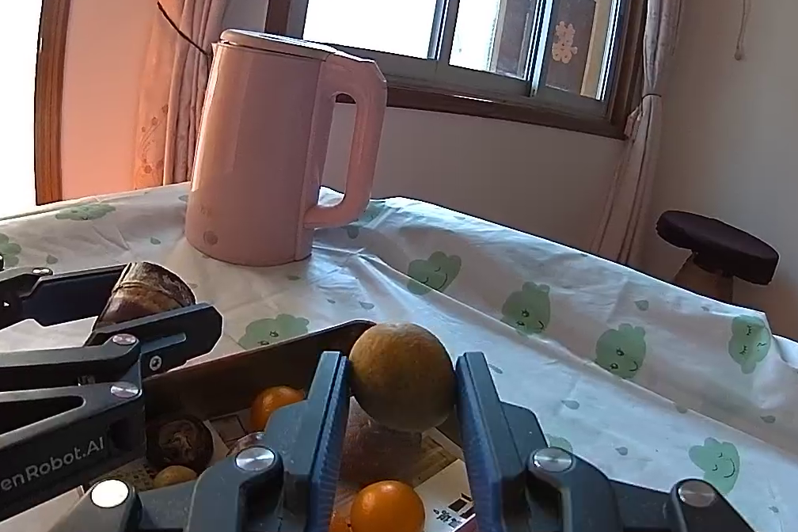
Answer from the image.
Width of the round brown fruit @ column 402, row 372 greater than 5 centimeters? True or false?
=> false
How far back from the lens is the pink kettle @ column 253, row 211? Round it. Reply in plain English.
=> I'd estimate 44 centimeters.
